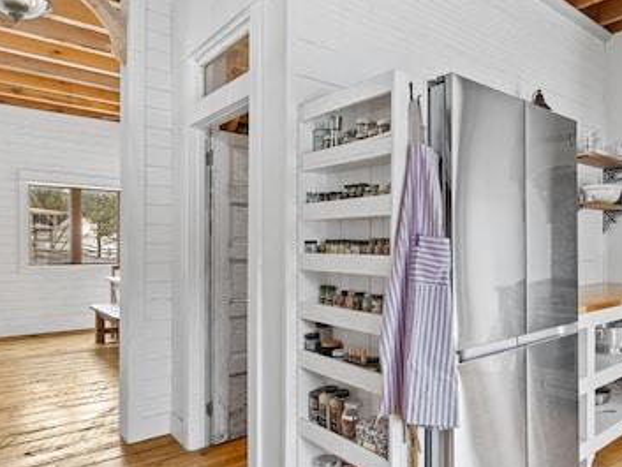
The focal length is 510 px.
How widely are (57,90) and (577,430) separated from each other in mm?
6751

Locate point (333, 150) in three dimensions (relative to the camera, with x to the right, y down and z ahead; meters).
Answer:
(0.10, -0.32, 2.06)

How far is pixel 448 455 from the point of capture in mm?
1699

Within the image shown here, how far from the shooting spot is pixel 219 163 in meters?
3.32

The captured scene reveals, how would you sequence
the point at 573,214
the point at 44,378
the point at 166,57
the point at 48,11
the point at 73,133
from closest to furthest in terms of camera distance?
1. the point at 573,214
2. the point at 48,11
3. the point at 166,57
4. the point at 44,378
5. the point at 73,133

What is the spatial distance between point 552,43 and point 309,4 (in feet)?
7.35

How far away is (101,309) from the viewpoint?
6379 mm

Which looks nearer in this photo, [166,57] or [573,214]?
[573,214]

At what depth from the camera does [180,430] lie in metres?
3.33

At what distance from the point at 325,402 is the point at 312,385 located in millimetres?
146

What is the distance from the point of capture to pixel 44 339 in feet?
23.8

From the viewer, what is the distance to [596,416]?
2.77 meters

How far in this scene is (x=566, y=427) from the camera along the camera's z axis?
6.81 feet

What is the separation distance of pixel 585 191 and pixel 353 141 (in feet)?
7.93

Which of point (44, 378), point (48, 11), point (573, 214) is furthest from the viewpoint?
point (44, 378)

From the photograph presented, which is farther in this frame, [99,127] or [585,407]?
[99,127]

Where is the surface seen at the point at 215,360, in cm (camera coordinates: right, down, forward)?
(-56, 79, 330)

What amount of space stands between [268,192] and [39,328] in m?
6.39

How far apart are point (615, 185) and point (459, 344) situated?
8.65ft

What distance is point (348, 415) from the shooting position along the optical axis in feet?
6.58

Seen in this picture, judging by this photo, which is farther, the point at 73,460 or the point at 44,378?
the point at 44,378

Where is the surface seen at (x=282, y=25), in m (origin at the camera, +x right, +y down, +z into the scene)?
(-0.10, -0.89, 2.32)

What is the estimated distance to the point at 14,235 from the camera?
24.9ft
